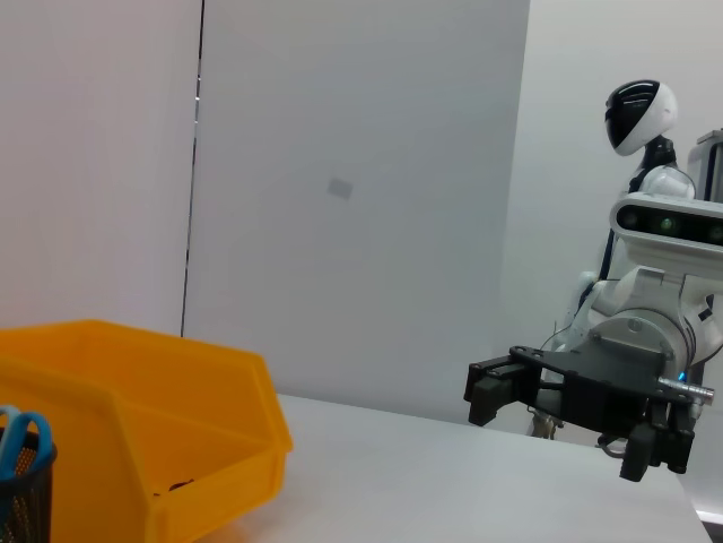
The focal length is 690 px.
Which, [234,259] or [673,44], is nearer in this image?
[234,259]

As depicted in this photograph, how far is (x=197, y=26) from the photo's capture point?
0.869 meters

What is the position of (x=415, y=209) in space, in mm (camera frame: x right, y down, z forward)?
(72, -77, 815)

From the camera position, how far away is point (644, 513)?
0.586 m

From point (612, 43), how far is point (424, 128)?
167.8 cm

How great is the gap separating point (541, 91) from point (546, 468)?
5.963ft

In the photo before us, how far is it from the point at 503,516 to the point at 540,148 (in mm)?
1880

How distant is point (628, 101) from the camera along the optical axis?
6.301ft

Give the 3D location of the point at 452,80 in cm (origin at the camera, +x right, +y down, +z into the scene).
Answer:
(11.3, -22.4, 79.9)

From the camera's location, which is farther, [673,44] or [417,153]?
[673,44]

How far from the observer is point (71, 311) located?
685 millimetres

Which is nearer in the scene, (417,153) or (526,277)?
(417,153)

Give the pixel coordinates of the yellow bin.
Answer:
[148, 454]

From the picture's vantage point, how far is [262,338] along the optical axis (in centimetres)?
86.9

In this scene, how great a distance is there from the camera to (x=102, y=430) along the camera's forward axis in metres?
0.399

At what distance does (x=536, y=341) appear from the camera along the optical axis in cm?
232.0

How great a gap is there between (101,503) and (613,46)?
221.9 cm

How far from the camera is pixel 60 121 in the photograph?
645 mm
